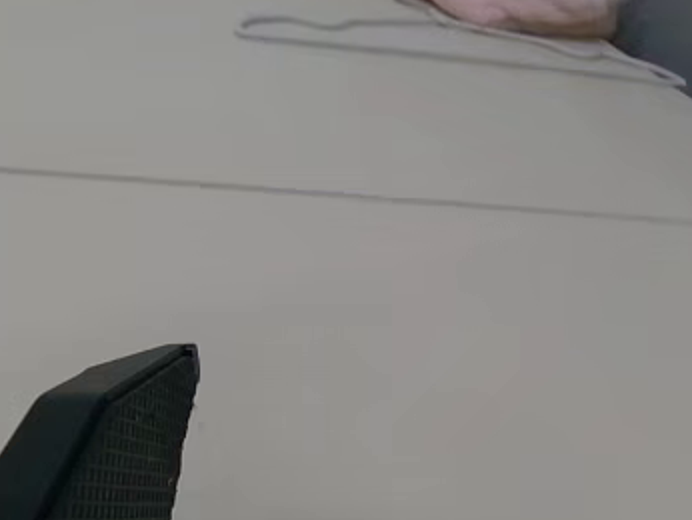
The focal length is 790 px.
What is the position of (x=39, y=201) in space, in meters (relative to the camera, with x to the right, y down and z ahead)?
(-0.100, -0.019, 0.262)

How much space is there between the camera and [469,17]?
1.993 feet

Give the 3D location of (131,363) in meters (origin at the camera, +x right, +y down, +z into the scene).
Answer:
(-0.025, 0.012, 0.094)

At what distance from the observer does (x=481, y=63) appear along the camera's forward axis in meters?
0.539

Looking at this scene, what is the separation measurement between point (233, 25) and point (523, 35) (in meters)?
0.235

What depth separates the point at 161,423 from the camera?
89 millimetres

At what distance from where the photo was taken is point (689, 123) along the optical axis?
1.628ft

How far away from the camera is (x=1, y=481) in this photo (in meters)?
0.066

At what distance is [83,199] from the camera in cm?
26.8

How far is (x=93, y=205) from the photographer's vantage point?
264 mm

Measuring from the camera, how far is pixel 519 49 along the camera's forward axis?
586 mm

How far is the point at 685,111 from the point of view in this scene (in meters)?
0.521

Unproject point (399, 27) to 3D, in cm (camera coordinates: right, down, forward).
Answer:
(4.0, -17.6, 59.8)
